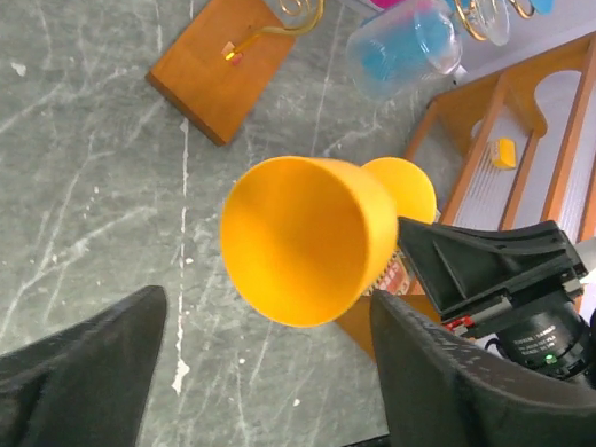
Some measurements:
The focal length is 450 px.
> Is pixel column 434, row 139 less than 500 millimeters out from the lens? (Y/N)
N.
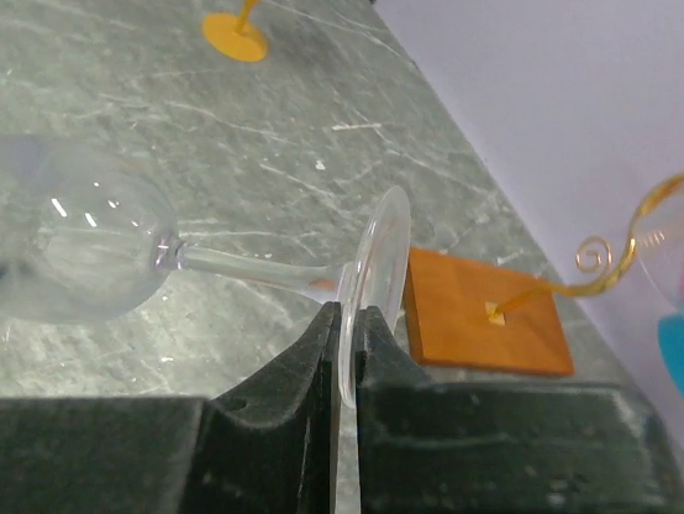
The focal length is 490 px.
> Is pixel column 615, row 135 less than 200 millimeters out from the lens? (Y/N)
N.
